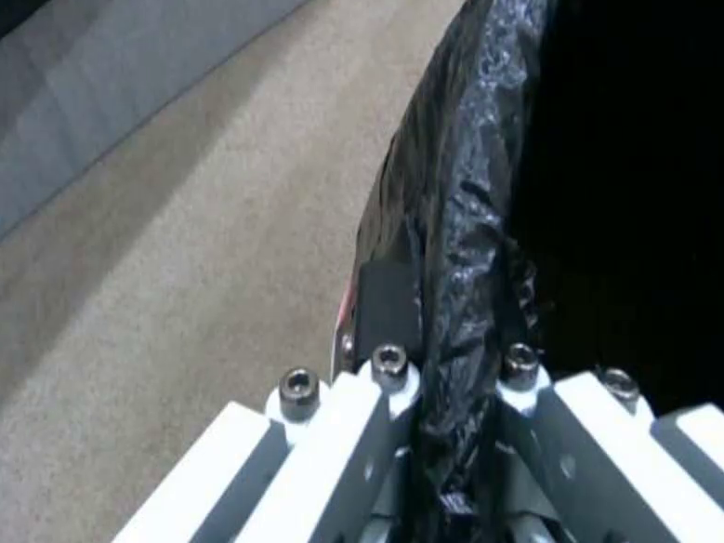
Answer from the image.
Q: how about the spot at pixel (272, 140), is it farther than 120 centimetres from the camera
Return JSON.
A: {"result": false}
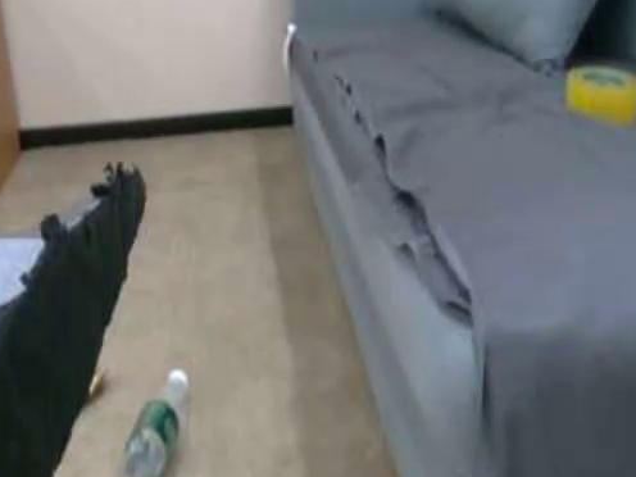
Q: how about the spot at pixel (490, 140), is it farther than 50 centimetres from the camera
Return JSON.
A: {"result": true}
